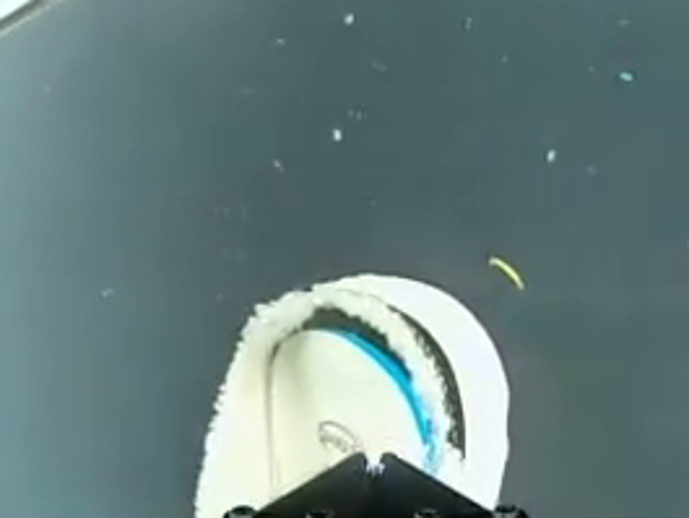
### Straight-line distance, pixel (204, 253) to pixel (367, 199)? Answer in mm.
Roughly 71 millimeters

### Straight-line distance, pixel (87, 383) to pixel (430, 373)? Answer in mm.
Roughly 197 millimeters

### which one is more distant pixel (581, 451) or pixel (27, 212)
Pixel (27, 212)

### Estimate how far from the lens pixel (367, 199) is. Answer in mm.
Roughly 180 millimeters

### Compare pixel (653, 464) with pixel (87, 383): which one is closer to the camera?
Pixel (653, 464)

### What's the range from the camera to pixel (430, 373)? Answer in mm.
Roughly 119 millimeters

### Work out how far pixel (27, 212) is from pixel (653, 464). Answer in mm.
Roughly 311 millimeters

